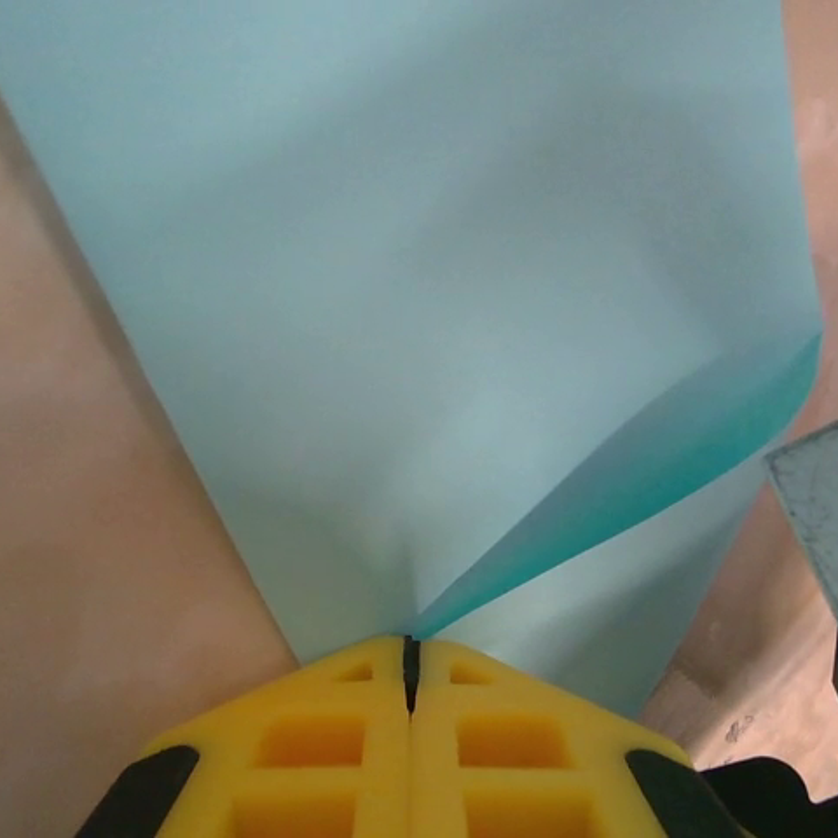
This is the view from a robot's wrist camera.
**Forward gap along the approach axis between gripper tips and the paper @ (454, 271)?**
about 12 mm

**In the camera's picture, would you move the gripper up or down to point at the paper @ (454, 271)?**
up

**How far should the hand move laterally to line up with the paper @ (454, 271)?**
right: 5 mm

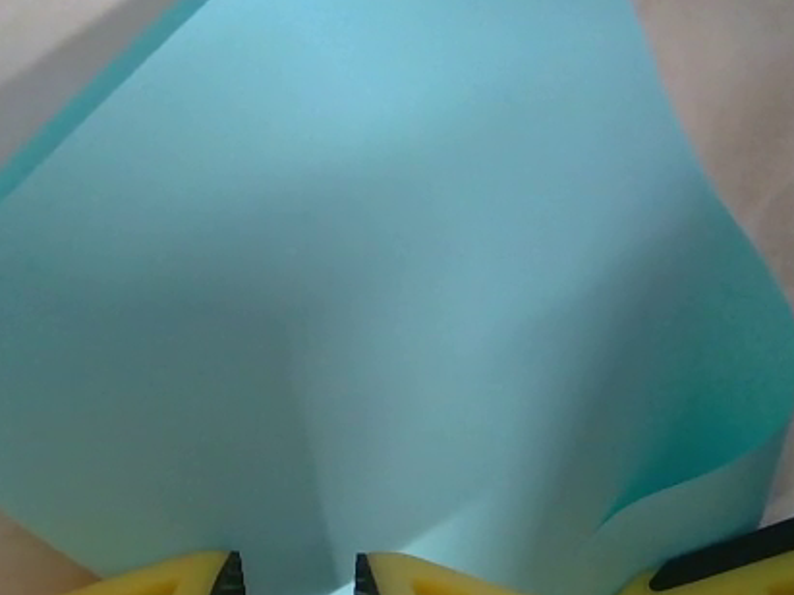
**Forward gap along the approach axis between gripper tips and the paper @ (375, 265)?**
about 17 mm

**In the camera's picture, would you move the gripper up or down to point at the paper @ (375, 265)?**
up

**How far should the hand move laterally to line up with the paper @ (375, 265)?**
right: 10 mm

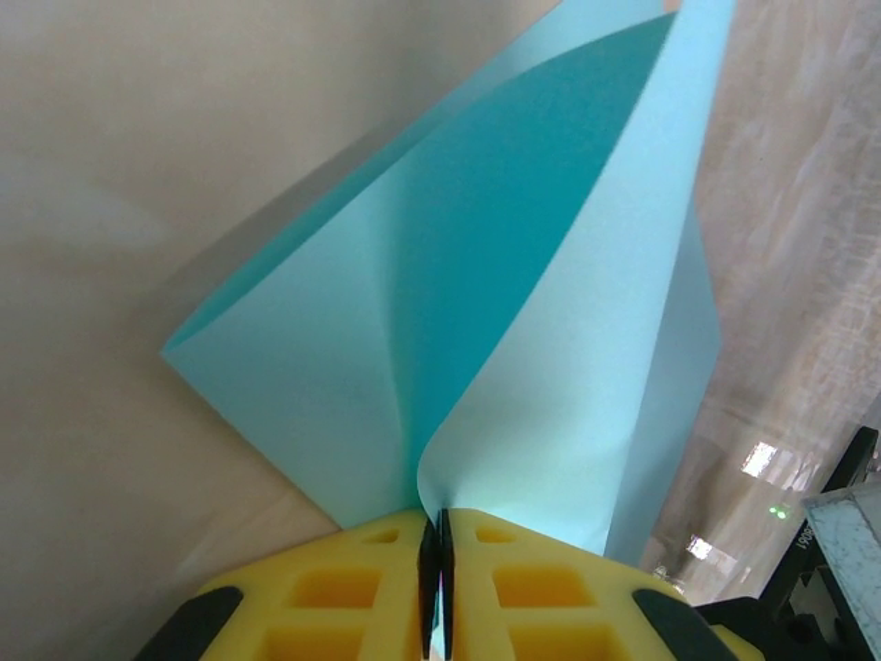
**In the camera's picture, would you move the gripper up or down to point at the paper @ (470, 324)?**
up

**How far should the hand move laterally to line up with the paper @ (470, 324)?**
right: 5 mm

